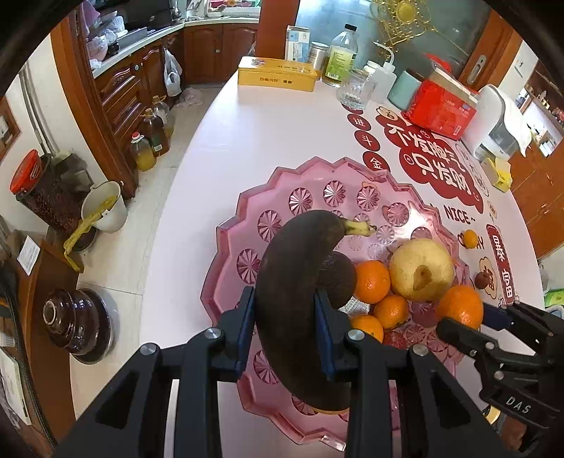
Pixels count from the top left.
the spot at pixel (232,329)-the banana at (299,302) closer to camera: the spot at pixel (232,329)
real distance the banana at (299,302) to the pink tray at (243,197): 0.108 m
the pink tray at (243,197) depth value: 0.181 m
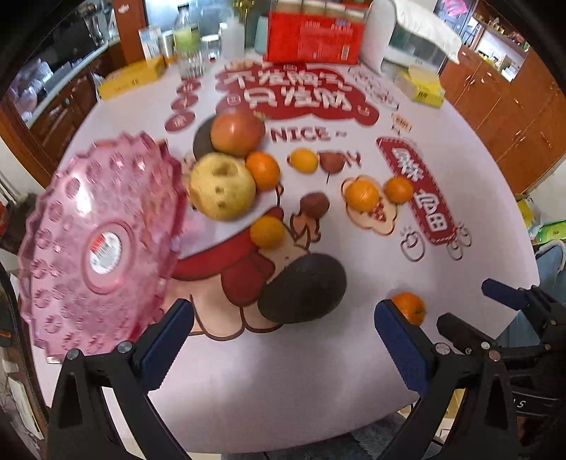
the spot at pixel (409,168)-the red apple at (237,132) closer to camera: the red apple at (237,132)
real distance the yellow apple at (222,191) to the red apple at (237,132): 0.091 m
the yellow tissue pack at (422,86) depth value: 0.392 m
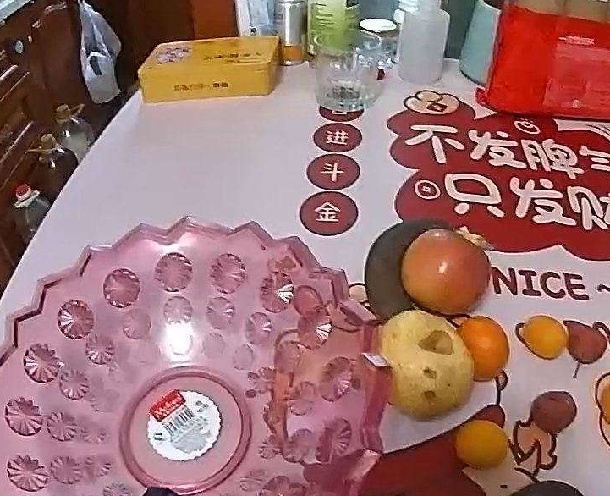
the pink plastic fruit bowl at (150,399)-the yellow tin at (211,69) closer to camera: the pink plastic fruit bowl
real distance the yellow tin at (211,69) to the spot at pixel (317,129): 0.175 m
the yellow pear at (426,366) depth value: 0.310 m
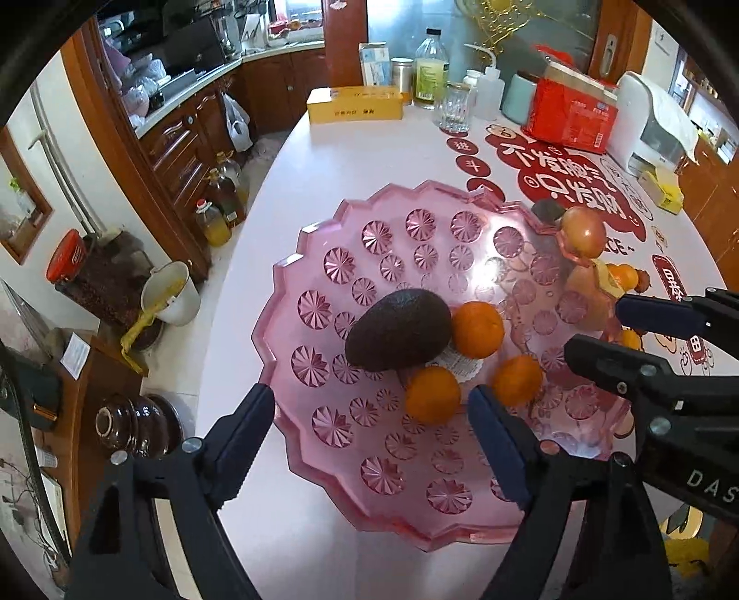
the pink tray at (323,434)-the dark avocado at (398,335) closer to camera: the pink tray
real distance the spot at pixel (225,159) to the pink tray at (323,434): 1.559 m
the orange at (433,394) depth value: 0.179 m
